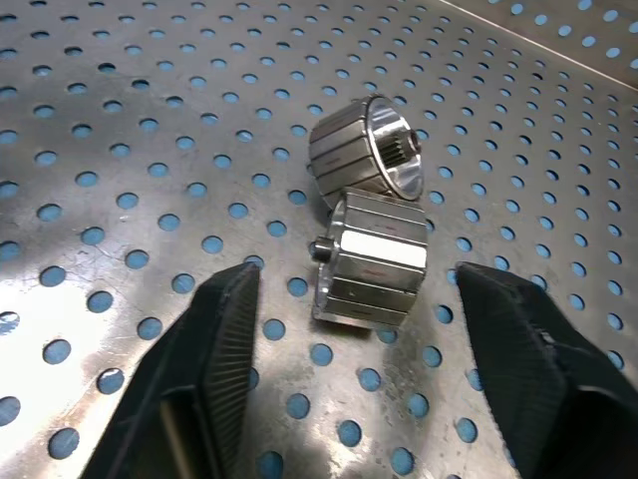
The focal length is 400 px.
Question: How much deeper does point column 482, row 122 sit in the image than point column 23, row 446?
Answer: 9.9cm.

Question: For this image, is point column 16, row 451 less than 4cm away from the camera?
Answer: No.

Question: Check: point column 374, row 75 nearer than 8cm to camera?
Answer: No.

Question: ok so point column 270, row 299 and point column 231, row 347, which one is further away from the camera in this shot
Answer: Point column 270, row 299.

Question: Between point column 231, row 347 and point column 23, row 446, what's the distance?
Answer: 5.5cm.

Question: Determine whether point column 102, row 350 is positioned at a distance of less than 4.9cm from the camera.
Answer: No.

